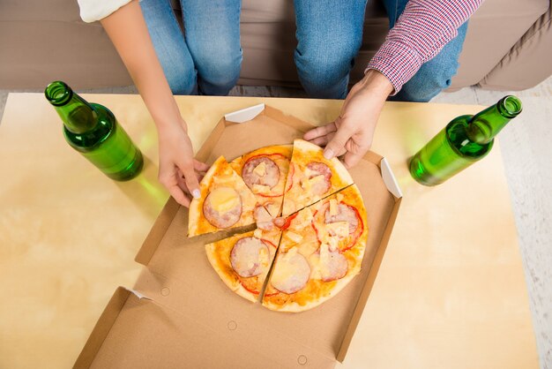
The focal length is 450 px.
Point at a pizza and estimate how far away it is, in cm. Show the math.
Pixel: (284, 222)
Endpoints: (206, 175), (356, 274)
Span in the image = sqrt((356 - 206)^2 + (274 - 175)^2) = 180 px
Real span ≈ 27.5 cm
Distance from the camera = focal length * real span / span in the image = 450 * 27.5 / 180 = 68.8 cm
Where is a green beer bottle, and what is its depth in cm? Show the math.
Pixel: (462, 142)
Endpoints: (414, 177), (519, 101)
Span in the image = sqrt((519 - 414)^2 + (177 - 101)^2) = 130 px
Real span ≈ 19.1 cm
Distance from the camera = focal length * real span / span in the image = 450 * 19.1 / 130 = 66.1 cm
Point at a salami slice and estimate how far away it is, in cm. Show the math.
Pixel: (290, 273)
Endpoints: (283, 292), (297, 253)
Span in the image = sqrt((297 - 283)^2 + (292 - 253)^2) = 41 px
Real span ≈ 6.1 cm
Distance from the camera = focal length * real span / span in the image = 450 * 6.1 / 41 = 67.0 cm
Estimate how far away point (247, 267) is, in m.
0.661
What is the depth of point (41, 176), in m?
0.735
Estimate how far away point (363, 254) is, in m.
0.678
